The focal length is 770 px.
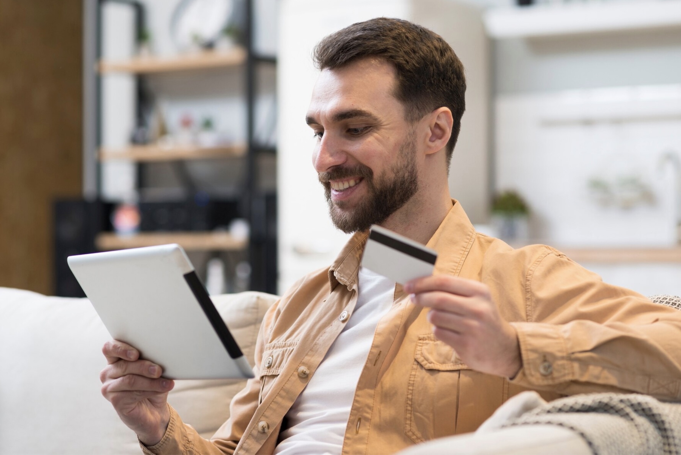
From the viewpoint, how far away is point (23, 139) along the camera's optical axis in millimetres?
5184

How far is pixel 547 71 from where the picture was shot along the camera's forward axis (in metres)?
3.79

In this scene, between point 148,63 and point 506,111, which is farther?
point 148,63

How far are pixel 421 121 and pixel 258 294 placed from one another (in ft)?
1.81

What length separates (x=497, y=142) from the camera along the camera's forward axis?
12.7 feet

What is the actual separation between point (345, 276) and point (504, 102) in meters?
2.68

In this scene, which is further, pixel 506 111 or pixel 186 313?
pixel 506 111

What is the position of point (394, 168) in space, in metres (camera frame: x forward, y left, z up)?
(1.38, -0.10, 0.11)

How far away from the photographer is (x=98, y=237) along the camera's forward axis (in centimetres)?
468

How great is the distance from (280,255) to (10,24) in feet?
9.18

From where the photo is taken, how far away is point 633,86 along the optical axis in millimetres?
3635

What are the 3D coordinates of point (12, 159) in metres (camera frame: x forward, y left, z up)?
(5.11, 2.19, 0.45)

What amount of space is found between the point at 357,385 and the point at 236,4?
3.70m

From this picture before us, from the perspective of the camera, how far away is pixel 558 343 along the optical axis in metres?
1.04

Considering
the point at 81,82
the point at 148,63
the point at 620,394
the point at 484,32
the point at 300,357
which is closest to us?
the point at 620,394

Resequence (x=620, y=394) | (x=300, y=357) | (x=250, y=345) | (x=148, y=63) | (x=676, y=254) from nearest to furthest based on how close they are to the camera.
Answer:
(x=620, y=394), (x=300, y=357), (x=250, y=345), (x=676, y=254), (x=148, y=63)

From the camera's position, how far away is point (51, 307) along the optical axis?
6.00 ft

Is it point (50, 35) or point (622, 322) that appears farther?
point (50, 35)

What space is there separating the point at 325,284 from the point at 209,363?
451 millimetres

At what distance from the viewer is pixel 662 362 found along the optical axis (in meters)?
1.05

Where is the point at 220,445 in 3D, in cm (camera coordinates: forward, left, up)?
(140, 22, -40)

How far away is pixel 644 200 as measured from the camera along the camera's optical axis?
3.60 metres

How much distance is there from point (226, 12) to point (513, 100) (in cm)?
179
